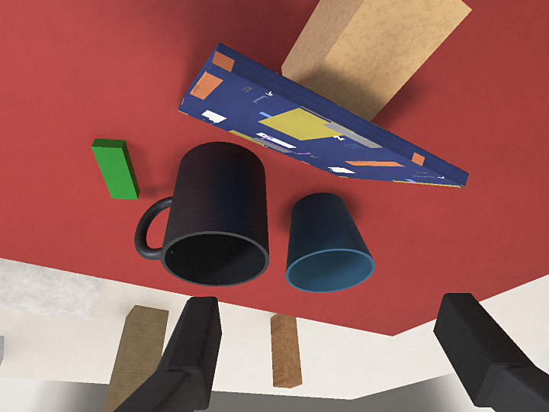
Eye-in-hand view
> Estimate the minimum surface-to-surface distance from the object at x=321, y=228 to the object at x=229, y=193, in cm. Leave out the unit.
3.3
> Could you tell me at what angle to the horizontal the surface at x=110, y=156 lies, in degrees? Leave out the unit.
0
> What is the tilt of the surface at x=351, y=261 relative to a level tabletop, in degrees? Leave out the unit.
80
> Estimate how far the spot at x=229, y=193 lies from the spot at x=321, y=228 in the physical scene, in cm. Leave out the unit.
10.1
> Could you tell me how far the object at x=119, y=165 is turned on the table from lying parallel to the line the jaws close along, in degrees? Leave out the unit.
82
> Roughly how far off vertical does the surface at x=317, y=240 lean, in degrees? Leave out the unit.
9
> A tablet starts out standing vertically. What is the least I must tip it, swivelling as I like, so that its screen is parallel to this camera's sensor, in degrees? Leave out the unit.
40
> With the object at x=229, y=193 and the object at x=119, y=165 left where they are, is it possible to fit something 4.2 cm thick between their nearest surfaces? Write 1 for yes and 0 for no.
0
